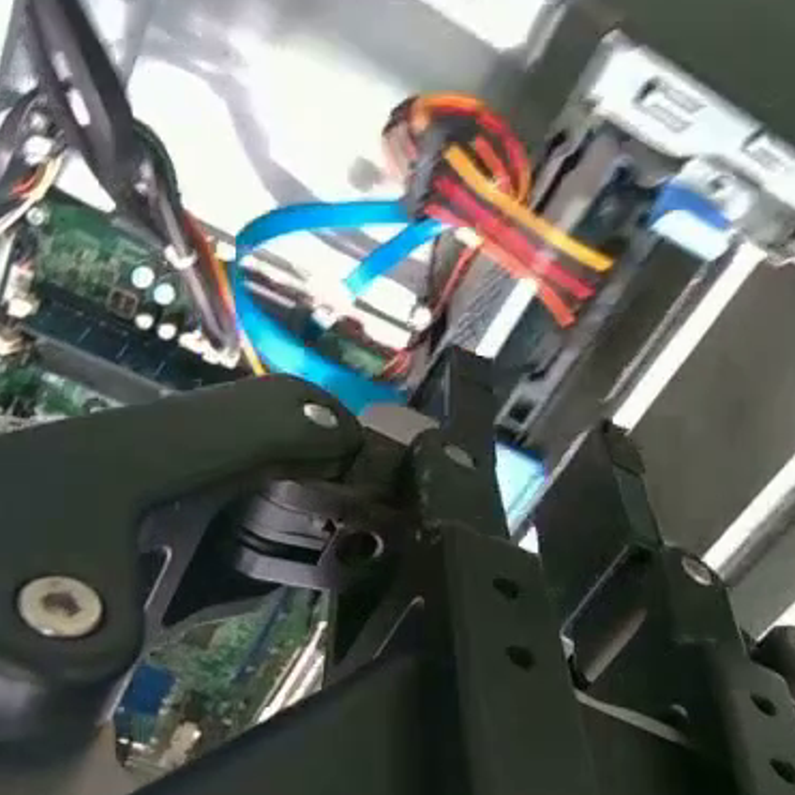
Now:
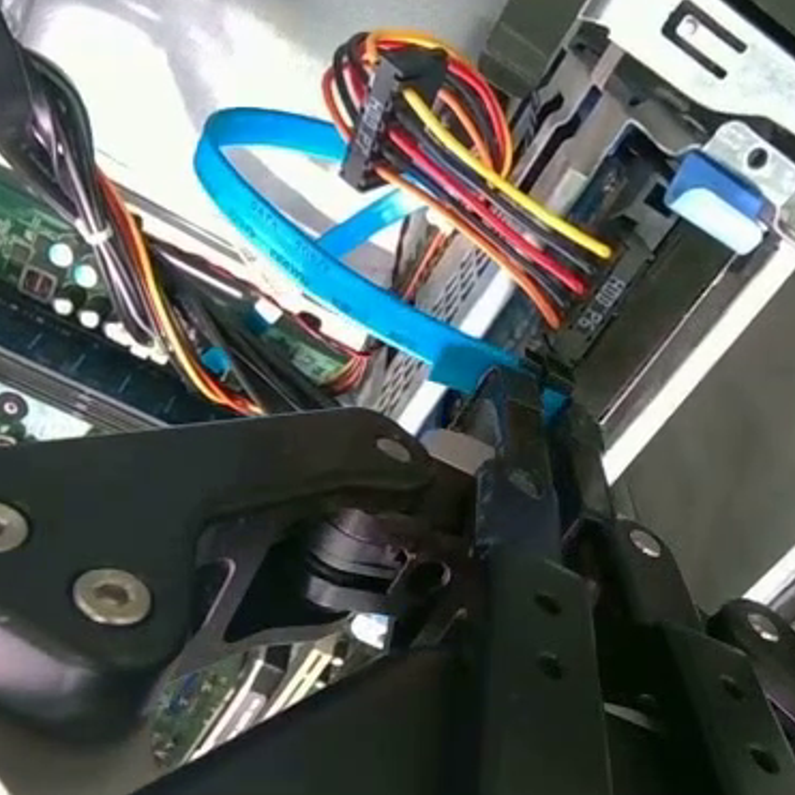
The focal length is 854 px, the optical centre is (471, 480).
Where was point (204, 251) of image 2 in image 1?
[269, 271]
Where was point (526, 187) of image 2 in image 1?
[539, 209]
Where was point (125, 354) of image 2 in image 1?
[198, 360]
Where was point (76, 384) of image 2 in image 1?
[157, 387]
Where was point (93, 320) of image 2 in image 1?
[169, 332]
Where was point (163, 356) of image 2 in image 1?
[233, 360]
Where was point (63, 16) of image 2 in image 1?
[141, 75]
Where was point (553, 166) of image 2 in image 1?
[561, 191]
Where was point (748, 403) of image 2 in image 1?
[737, 380]
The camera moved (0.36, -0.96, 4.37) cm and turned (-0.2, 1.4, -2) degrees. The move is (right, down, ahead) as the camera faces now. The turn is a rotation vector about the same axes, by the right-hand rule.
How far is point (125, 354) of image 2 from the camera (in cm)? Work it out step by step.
Match in image 1: (198, 360)
Lens distortion: small
Corrected for the turn = (198, 360) rotated by (0.2, -1.4, 2) degrees = (179, 346)
Shift in x = 179 − 125 = 54 px
Pixels from centre = 179 − 471 = -292 px
Depth = (focal length × move right − pixels from centre × move ahead) / shift = (854 × 0.36 − (-292) × 4.37) / 54 = (307.44 − (-1276.04)) / 54 = 1583.48 / 54 = 29.3 cm
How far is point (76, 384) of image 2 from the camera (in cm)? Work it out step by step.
Match in image 1: (157, 387)
Lens distortion: small
Corrected for the turn = (157, 387) rotated by (0.2, -1.4, 2) degrees = (137, 372)
Shift in x = 137 − 76 = 61 px
Pixels from centre = 137 − 471 = -334 px
Depth = (focal length × move right − pixels from centre × move ahead) / shift = (854 × 0.36 − (-334) × 4.37) / 61 = (307.44 − (-1459.58)) / 61 = 1767.02 / 61 = 29.0 cm
